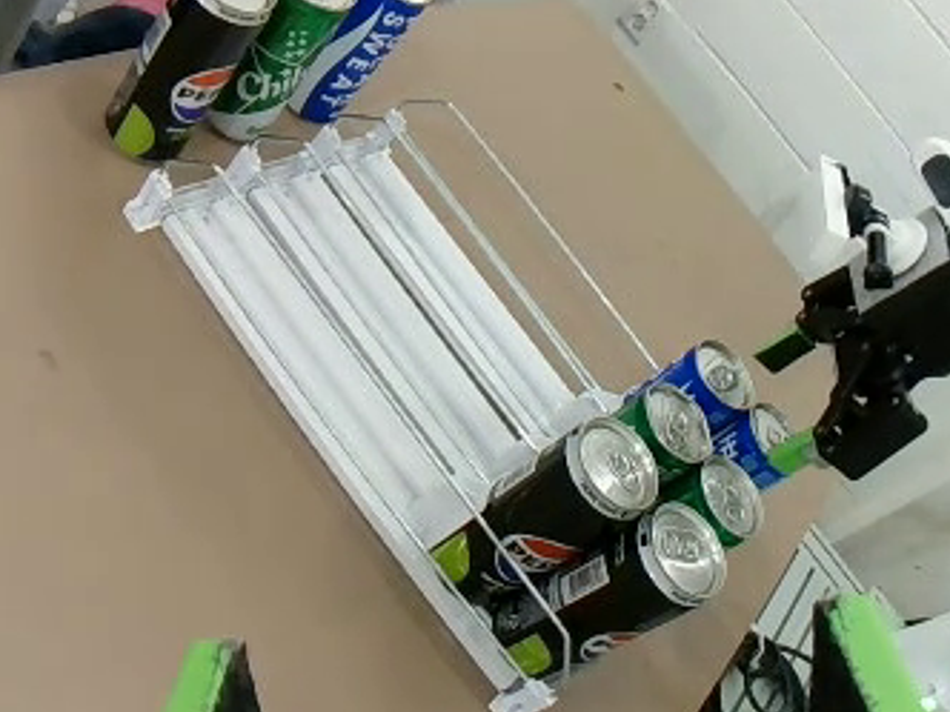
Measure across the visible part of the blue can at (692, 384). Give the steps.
True size ≈ 4.8 cm
Endpoints: (676, 362), (722, 424)
Size in pixels = √((722 − 676)² + (424 − 362)²) = 77 px
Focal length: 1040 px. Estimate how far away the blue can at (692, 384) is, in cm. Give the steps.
Depth = focal length × true size ÷ size in pixels = 1040 × 4.8 ÷ 77 = 64.8 cm
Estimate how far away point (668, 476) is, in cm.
56.8
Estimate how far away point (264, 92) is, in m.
0.645
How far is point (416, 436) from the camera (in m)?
0.634
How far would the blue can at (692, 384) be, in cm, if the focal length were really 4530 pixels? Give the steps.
Depth = focal length × true size ÷ size in pixels = 4530 × 4.8 ÷ 77 = 282.4 cm
